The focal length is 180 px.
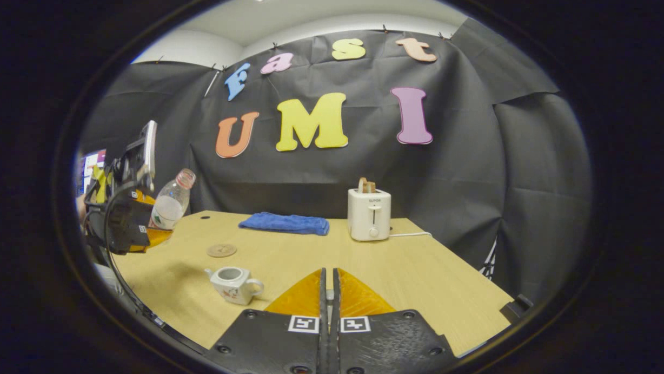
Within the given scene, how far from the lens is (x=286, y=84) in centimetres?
80.2

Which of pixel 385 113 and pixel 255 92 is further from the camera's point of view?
pixel 255 92

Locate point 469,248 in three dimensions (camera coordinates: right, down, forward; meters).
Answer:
(0.620, 0.304, 0.543)

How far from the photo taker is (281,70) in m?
0.812

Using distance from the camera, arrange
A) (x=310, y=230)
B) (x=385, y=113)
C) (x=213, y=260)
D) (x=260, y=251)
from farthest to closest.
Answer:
(x=385, y=113), (x=310, y=230), (x=260, y=251), (x=213, y=260)

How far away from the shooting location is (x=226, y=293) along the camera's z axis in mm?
180

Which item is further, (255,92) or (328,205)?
(255,92)

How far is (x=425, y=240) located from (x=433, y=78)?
2.727 feet

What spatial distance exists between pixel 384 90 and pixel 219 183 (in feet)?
3.460

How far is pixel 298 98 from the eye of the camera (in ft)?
2.578

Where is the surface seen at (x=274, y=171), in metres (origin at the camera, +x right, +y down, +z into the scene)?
(-0.283, -0.089, 0.813)

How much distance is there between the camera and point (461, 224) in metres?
0.586

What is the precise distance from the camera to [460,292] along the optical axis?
0.193 m

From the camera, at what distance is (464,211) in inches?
23.01

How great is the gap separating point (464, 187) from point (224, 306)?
2.906 feet

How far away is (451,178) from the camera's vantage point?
24.08 inches

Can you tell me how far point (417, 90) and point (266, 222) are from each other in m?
0.929

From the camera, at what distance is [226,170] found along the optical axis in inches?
34.10

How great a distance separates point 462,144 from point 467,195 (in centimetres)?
25.1

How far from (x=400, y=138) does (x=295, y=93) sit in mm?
604

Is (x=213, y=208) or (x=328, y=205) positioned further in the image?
(x=213, y=208)

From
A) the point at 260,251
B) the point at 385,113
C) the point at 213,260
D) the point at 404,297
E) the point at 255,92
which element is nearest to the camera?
the point at 404,297

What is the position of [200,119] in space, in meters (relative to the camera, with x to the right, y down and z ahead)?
(-0.964, -0.575, 0.900)
